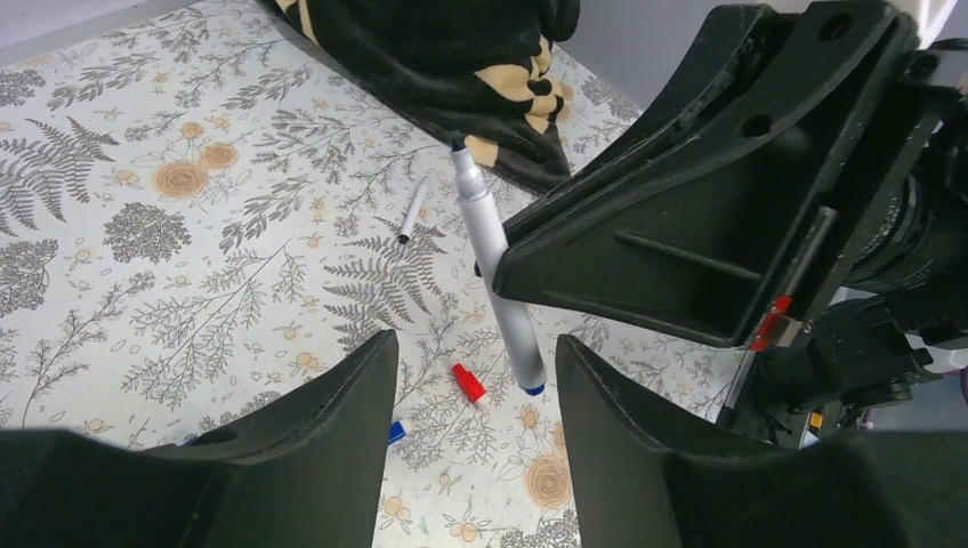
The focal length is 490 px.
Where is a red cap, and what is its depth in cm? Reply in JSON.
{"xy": [472, 388], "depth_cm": 40.9}
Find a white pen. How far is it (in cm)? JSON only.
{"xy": [475, 200], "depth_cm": 12.1}
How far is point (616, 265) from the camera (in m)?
0.139
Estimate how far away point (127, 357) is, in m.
0.354
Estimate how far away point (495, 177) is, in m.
0.540
